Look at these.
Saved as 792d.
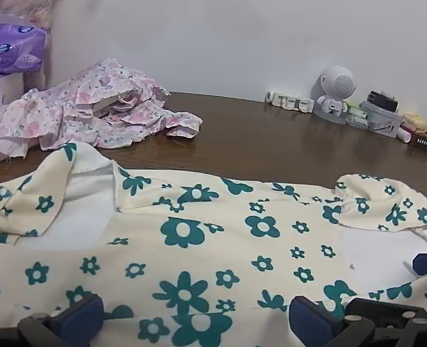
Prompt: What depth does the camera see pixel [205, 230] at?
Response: 221 mm

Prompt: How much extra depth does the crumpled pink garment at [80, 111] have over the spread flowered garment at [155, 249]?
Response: 161 mm

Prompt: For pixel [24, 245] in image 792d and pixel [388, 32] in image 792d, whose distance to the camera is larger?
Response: Pixel [388, 32] in image 792d

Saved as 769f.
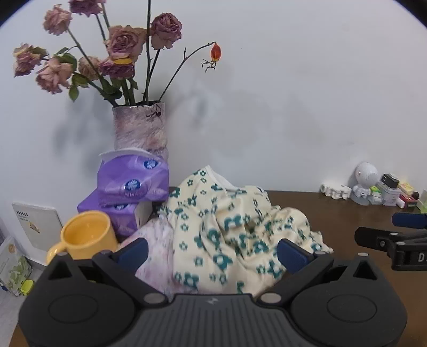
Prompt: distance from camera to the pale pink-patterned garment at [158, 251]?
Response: 293 mm

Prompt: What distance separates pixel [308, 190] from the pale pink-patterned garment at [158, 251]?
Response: 507 mm

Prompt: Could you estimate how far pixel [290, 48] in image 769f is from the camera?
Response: 387 mm

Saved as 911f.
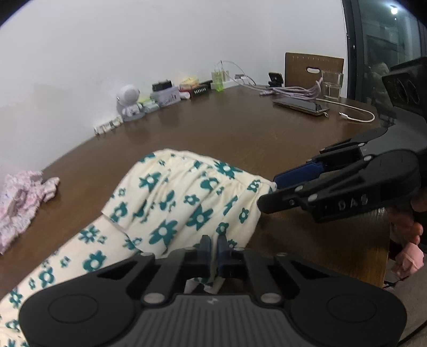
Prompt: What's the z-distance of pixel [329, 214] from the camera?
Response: 124 mm

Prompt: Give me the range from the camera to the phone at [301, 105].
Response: 477 mm

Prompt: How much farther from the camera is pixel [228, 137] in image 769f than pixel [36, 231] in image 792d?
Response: 331 mm

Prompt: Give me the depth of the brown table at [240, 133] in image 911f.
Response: 390 mm

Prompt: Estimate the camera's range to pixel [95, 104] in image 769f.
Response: 464 mm

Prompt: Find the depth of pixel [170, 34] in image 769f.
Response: 257 mm

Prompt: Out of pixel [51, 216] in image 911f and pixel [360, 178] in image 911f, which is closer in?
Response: Pixel [360, 178] in image 911f

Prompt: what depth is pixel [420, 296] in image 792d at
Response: 184 mm

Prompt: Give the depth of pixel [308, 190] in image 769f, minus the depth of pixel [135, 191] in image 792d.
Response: 351 mm

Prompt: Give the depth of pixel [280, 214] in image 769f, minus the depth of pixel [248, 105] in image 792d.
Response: -285 mm

